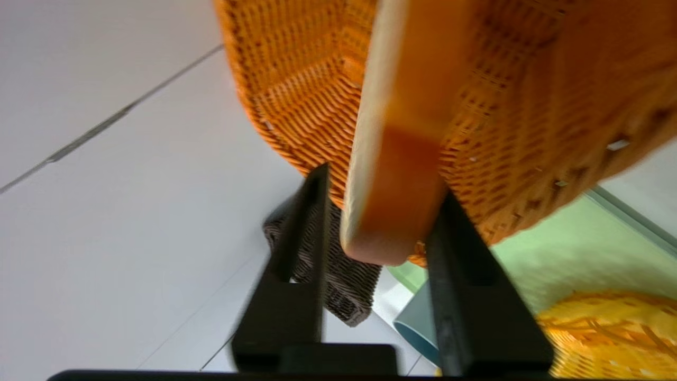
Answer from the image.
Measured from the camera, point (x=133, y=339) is forty-two centimetres away.
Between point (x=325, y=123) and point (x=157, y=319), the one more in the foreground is point (x=325, y=123).
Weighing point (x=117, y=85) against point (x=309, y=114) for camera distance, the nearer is point (x=117, y=85).
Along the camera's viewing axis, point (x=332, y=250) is forty-eight centimetres out.
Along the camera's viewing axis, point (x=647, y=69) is ten centimetres out.
